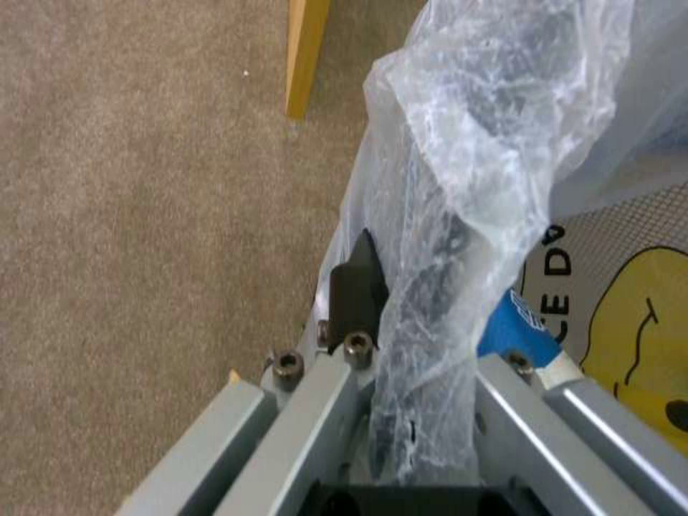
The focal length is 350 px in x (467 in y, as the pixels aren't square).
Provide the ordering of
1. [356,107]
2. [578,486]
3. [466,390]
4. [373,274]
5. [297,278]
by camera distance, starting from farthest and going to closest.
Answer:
[356,107] > [297,278] > [373,274] > [466,390] > [578,486]

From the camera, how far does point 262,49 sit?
19.40 inches

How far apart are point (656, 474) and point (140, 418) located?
37.1 cm

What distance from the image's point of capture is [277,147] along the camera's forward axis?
454mm

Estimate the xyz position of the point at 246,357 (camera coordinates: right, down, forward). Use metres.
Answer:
(-0.102, 0.077, 0.371)

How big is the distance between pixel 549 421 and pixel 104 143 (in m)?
0.47

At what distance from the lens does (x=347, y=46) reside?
0.53m

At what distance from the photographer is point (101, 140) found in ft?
1.30

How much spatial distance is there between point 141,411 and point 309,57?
0.33 metres

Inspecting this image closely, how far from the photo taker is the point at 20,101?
0.39 m

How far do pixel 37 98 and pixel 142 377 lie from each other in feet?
0.91

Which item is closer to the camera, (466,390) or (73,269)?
(466,390)

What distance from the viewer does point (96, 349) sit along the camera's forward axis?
33.3 cm

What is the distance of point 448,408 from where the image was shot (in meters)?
0.09

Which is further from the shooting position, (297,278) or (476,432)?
(297,278)

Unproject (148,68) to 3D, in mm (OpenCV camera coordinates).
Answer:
(-247, -184, 440)

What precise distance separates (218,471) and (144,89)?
0.46 meters

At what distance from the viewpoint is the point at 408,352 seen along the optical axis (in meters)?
0.09

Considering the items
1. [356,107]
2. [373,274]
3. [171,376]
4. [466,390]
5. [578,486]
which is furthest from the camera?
[356,107]

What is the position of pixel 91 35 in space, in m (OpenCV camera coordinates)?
(-0.317, -0.213, 0.434)

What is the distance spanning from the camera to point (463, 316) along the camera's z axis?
8.8cm

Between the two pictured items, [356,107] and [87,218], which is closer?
[87,218]

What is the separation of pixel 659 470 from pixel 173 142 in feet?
1.51
